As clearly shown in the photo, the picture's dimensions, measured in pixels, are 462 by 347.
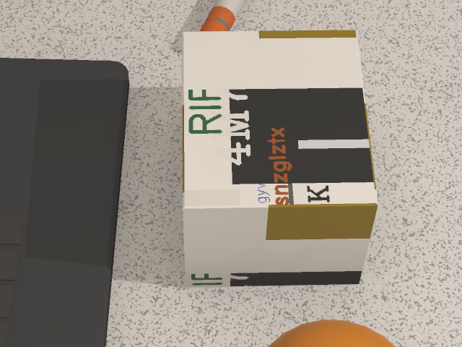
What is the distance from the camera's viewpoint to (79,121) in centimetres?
55.9

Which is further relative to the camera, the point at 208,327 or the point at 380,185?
the point at 380,185

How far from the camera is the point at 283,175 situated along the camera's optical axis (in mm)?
472

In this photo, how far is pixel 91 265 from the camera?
51.3 cm

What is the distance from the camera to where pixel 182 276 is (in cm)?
52.4

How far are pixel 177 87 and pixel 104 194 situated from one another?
0.275 feet

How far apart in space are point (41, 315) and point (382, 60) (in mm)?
233

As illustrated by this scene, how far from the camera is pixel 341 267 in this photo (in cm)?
50.9

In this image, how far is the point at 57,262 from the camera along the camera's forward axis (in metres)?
0.514

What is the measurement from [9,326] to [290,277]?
5.12 inches

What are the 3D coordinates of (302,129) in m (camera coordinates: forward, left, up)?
(0.485, -0.032, 0.019)

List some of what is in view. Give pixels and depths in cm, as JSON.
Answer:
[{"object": "box", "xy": [275, 158], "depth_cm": 47.6}]

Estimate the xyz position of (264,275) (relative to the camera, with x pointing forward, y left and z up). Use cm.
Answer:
(51.3, -1.6, -4.7)

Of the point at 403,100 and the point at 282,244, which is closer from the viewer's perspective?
the point at 282,244

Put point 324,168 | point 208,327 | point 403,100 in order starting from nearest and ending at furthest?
point 324,168, point 208,327, point 403,100

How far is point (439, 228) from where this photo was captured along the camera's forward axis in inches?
21.33

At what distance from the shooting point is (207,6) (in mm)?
620

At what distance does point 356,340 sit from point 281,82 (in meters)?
0.127
